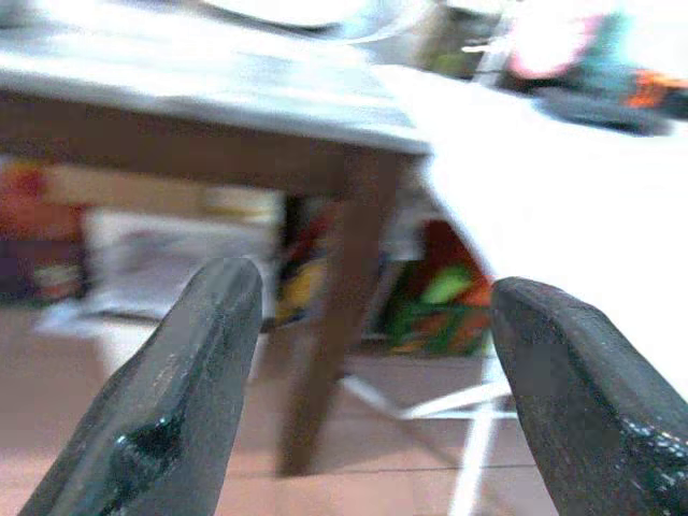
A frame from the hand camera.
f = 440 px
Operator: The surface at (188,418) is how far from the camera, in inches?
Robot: Estimated at 2.4 inches.
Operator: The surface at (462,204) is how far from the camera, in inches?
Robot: Estimated at 13.5 inches.
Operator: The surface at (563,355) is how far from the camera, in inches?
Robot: Estimated at 2.8 inches.
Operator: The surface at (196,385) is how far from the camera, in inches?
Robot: Estimated at 2.5 inches.
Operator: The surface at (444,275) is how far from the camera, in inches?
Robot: Estimated at 37.9 inches.
